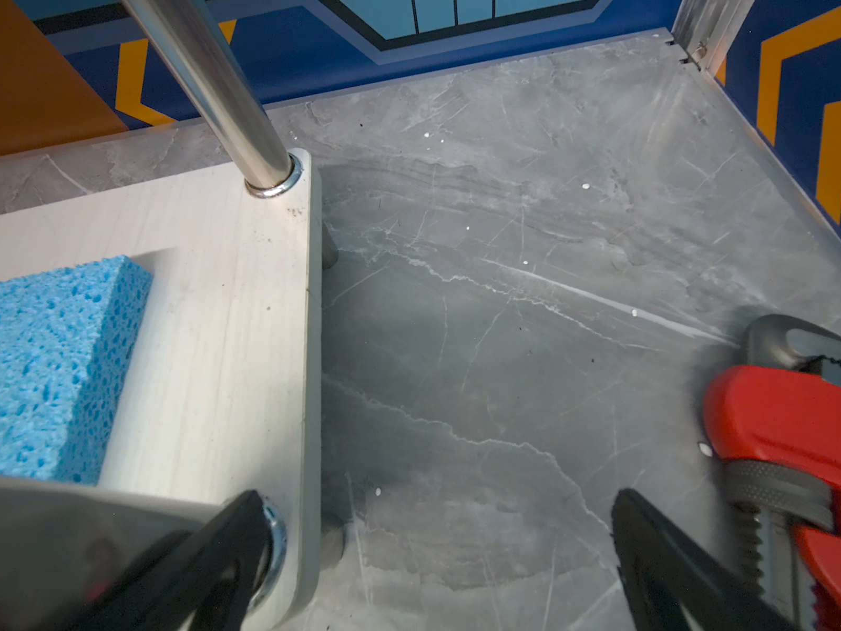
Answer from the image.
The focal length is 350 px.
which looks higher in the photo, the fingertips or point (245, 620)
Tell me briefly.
The fingertips are higher in the photo.

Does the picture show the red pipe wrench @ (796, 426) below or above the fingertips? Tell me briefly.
The red pipe wrench @ (796, 426) appears above the fingertips in the picture.

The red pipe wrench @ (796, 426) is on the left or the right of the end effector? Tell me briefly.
With respect to the fingers, the red pipe wrench @ (796, 426) is located on the right.

